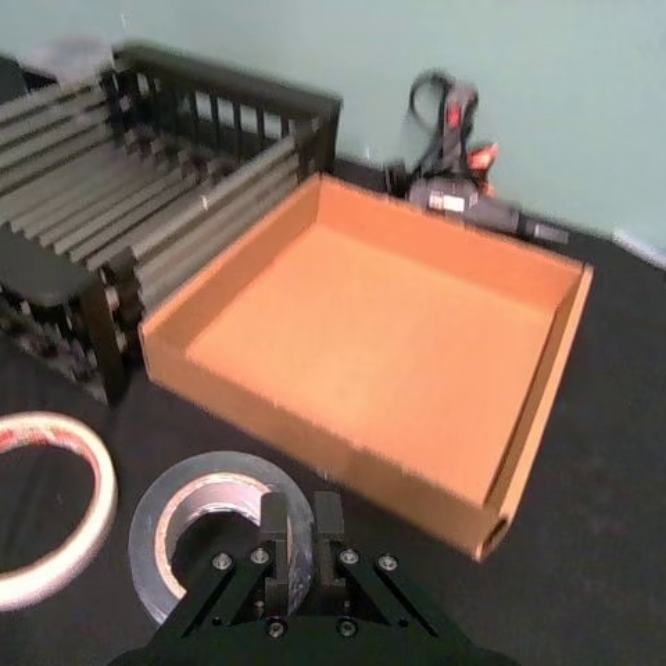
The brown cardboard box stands 0.04 metres high.
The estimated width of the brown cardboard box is 0.20 metres.
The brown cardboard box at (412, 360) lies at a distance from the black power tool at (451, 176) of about 0.17 metres.
